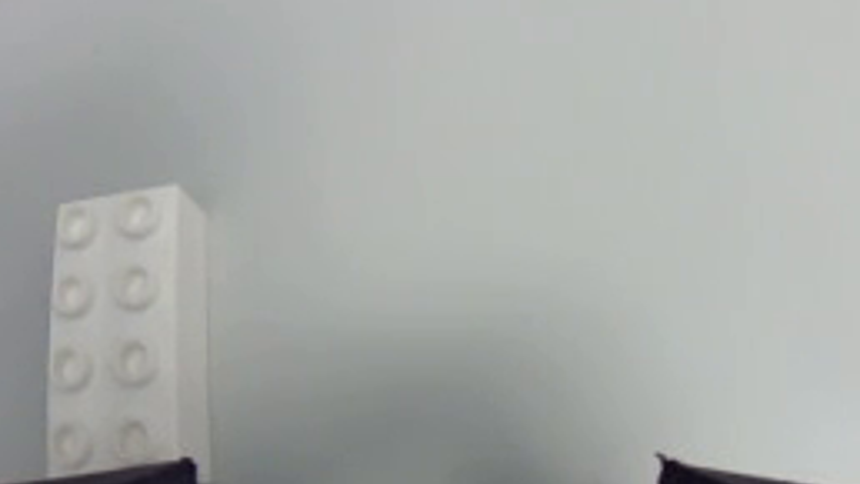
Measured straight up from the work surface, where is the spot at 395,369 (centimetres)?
0.0 cm.

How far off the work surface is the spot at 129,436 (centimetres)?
2.0 cm.

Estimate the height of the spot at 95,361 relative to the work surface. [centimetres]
2.0 cm.

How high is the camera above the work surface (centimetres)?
15.9 cm.

